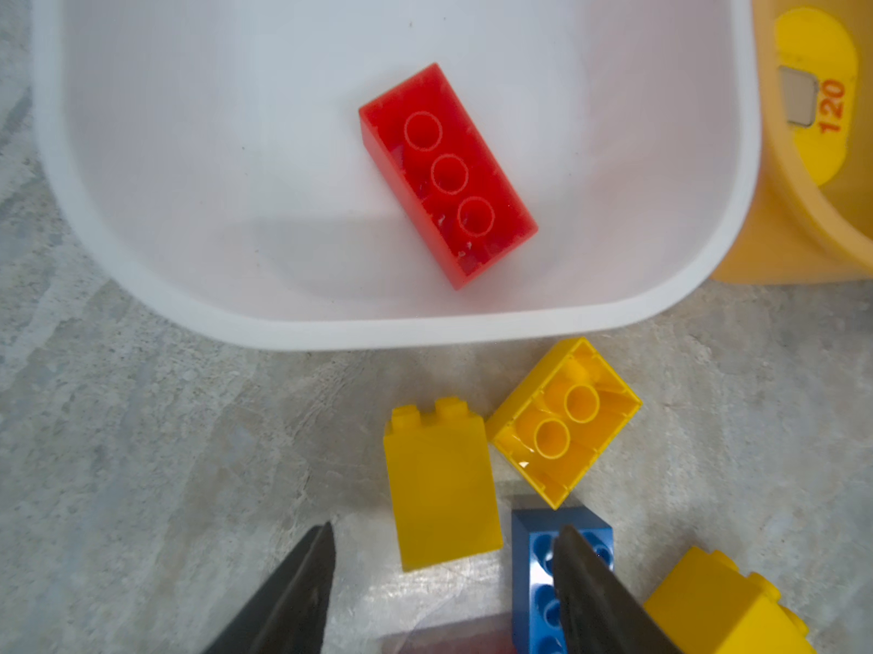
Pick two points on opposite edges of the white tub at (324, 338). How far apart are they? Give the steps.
Actual size ≈ 15.8 cm
Edges: (46, 175), (757, 175)
Size in pixels = 757 − 46 = 711 px
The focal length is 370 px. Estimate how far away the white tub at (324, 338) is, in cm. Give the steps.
Distance from the camera = focal length × actual size / size in pixels = 370 × 15.8 / 711 = 8.2 cm
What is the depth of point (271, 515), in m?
0.135
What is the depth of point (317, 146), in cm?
14.2
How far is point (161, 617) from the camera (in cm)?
12.9
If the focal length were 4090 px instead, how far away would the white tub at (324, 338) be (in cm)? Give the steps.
Distance from the camera = focal length × actual size / size in pixels = 4090 × 15.8 / 711 = 90.9 cm
